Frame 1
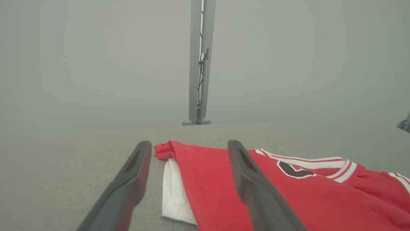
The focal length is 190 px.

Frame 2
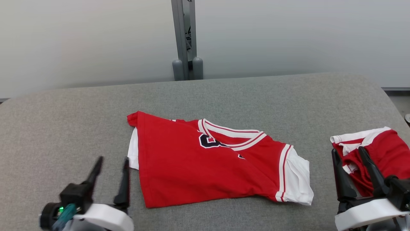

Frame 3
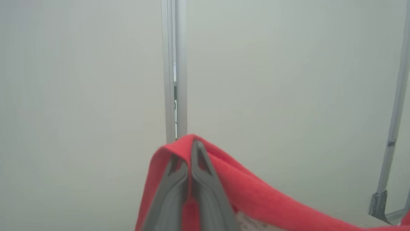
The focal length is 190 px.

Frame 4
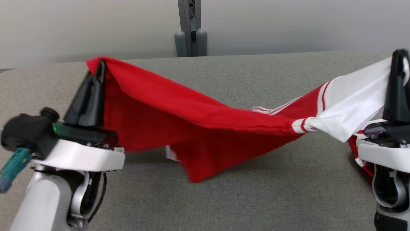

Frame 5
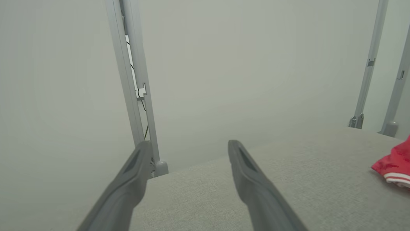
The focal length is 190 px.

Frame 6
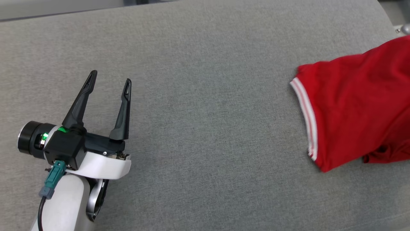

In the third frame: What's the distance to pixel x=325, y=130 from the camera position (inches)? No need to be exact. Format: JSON {"answer_in": 33}
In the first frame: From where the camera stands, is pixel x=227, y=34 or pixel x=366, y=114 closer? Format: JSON {"answer": "pixel x=227, y=34"}
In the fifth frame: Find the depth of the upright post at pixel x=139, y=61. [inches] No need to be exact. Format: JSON {"answer_in": 21}
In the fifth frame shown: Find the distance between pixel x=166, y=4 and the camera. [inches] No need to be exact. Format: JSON {"answer_in": 21}
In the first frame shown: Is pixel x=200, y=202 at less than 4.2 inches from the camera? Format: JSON {"answer": false}
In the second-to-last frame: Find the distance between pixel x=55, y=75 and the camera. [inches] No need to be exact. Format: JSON {"answer_in": 17}
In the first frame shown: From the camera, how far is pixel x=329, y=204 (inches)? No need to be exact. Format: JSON {"answer_in": 9}
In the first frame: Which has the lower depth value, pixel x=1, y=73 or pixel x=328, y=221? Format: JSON {"answer": "pixel x=328, y=221"}
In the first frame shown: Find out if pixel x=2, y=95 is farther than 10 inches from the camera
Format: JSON {"answer": true}
